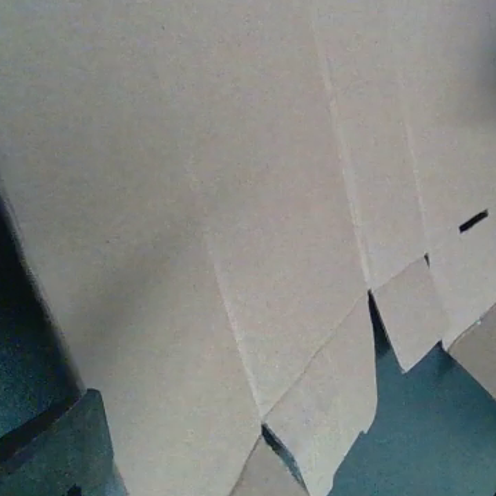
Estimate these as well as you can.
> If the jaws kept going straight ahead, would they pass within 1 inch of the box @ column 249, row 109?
No
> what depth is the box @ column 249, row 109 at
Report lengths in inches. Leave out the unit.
7.0
